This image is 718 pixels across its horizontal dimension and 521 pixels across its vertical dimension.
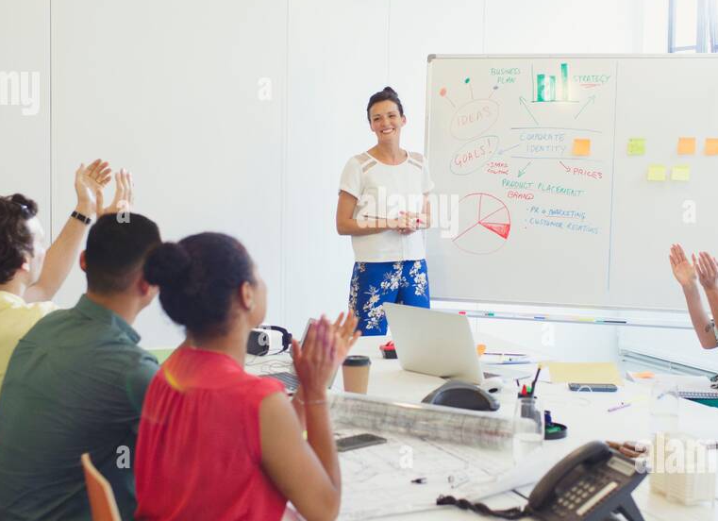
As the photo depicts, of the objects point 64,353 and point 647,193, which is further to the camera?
point 647,193

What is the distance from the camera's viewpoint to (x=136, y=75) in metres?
5.08

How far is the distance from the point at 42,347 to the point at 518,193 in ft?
10.1

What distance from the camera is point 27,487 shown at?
205 centimetres

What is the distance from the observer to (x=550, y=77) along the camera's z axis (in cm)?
473

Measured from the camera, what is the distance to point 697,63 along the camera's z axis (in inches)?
180

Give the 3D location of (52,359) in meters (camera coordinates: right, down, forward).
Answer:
(-0.63, 0.20, 2.05)

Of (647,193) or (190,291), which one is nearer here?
(190,291)

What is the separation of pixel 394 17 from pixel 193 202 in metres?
1.59

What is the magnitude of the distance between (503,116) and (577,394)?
7.19ft

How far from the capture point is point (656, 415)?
7.19 ft

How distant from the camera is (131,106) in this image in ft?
16.7

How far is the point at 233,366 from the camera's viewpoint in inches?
73.7

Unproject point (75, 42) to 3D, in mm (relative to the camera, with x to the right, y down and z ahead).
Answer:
(-1402, -1080, 4954)

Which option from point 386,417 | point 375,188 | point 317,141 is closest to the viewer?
point 386,417

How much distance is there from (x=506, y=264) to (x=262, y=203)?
56.2 inches

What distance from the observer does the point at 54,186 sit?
196 inches

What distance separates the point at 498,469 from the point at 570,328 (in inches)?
173

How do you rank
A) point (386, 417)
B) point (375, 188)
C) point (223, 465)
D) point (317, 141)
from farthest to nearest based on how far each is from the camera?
point (317, 141), point (375, 188), point (386, 417), point (223, 465)

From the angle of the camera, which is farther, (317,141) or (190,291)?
(317,141)

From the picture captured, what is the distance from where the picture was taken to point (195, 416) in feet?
5.91

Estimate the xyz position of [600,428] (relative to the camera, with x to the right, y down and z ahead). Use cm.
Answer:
(62, 43, 249)

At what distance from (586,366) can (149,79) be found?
2.96 meters
